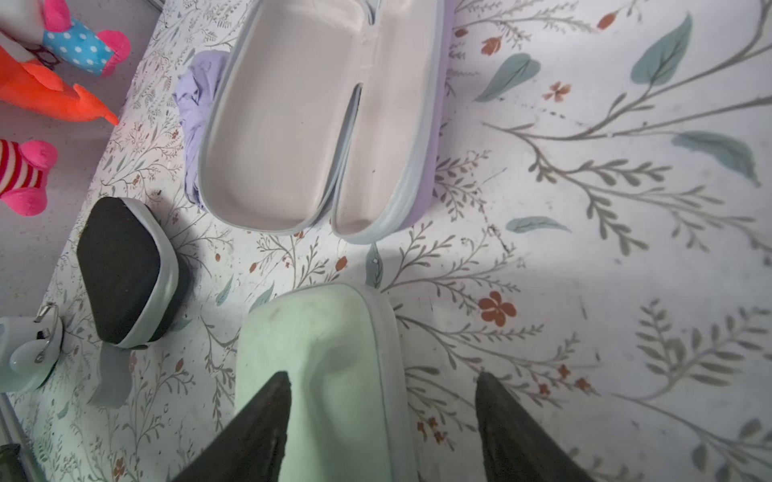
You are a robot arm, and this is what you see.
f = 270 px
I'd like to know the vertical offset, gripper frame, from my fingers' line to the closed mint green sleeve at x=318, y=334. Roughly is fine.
Up by 4mm.

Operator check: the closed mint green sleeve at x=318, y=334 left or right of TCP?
Left.

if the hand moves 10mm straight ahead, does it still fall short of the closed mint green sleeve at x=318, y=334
Yep.

